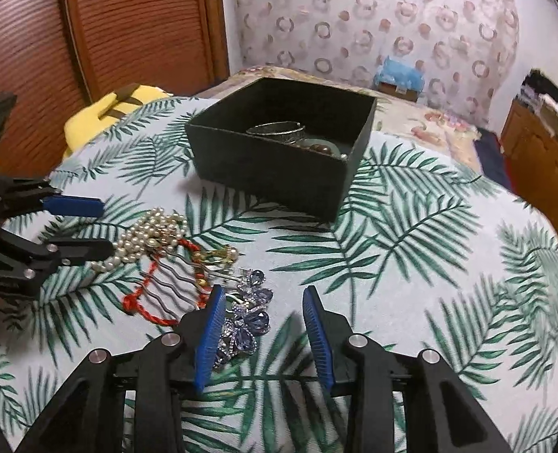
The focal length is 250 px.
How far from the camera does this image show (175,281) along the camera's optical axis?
0.150 metres

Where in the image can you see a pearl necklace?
(144, 238)

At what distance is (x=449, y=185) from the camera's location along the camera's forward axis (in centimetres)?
20.7

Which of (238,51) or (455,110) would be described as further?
(238,51)

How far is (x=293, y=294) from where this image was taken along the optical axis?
14.4 cm

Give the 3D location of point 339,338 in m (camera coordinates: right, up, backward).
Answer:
(0.022, -0.040, -0.082)

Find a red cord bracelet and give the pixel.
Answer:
(144, 294)

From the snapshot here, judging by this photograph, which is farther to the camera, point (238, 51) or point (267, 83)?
point (238, 51)

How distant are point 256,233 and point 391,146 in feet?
0.595

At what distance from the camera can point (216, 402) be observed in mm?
103

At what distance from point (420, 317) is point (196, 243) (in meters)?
0.159

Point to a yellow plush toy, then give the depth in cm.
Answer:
[104,117], 51.4 cm

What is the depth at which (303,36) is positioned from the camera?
157.2 cm

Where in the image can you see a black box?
(282, 153)

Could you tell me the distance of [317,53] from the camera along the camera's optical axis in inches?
64.86

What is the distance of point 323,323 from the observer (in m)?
0.091

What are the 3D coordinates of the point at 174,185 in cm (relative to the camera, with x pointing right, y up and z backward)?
(-9.5, 3.8, -21.2)

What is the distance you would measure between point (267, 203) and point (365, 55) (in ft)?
6.509

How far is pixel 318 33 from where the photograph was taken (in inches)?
59.38

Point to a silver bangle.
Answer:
[278, 129]

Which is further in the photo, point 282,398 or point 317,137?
point 317,137

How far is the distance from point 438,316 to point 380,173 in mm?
139
